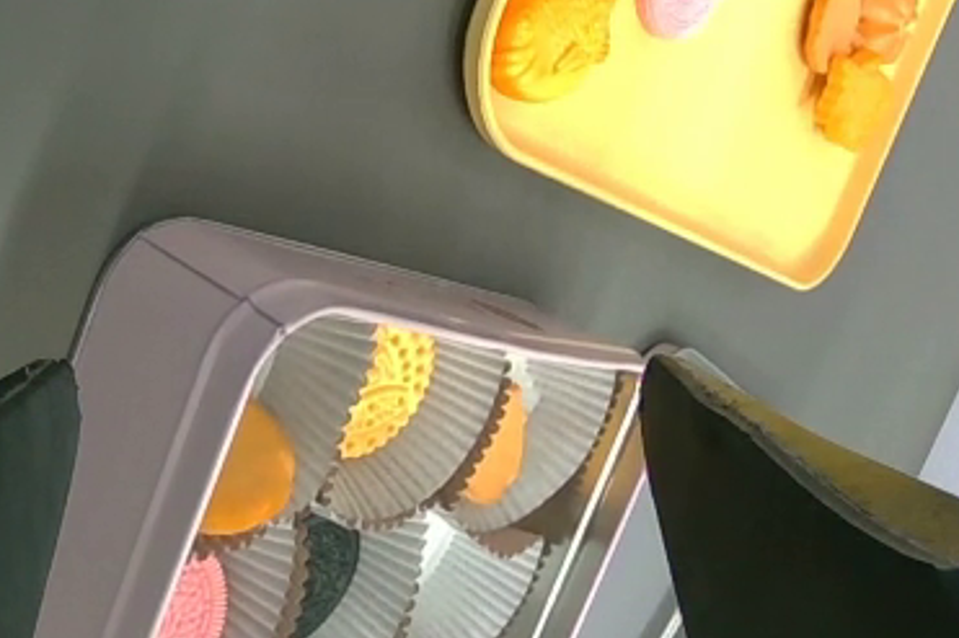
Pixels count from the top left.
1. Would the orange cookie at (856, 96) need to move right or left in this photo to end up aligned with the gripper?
Left
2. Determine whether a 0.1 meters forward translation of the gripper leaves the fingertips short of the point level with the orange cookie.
Yes
